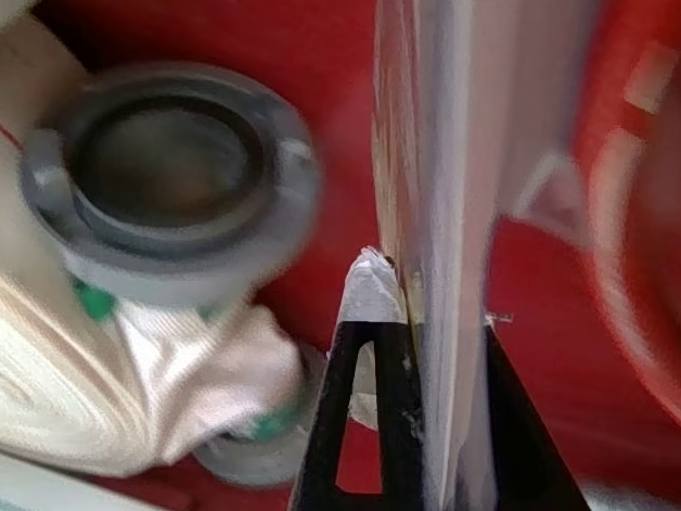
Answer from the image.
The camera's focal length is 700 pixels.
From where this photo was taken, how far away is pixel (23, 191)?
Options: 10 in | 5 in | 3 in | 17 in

10 in

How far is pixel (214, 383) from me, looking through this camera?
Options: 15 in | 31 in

15 in

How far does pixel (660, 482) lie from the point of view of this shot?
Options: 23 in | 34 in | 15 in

15 in

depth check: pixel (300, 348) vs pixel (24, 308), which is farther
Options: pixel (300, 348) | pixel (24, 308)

pixel (300, 348)

